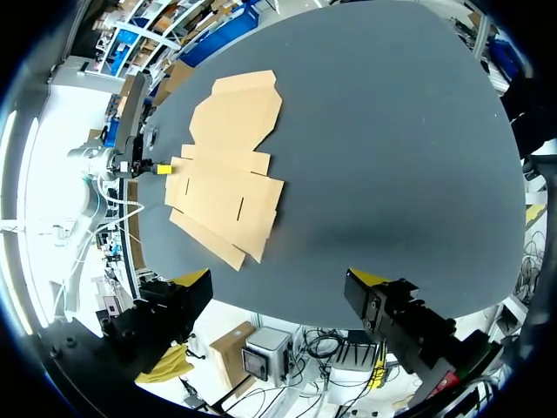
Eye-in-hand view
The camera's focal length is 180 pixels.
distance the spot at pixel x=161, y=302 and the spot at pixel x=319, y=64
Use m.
Straight line: 0.381 meters.
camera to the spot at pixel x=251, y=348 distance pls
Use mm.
893 millimeters or so.
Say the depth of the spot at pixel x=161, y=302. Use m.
Around 0.058 meters.
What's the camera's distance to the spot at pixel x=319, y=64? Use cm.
I'd estimate 25.3 centimeters.
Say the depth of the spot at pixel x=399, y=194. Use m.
Looks like 0.207 meters.
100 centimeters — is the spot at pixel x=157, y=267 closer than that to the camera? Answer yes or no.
Yes
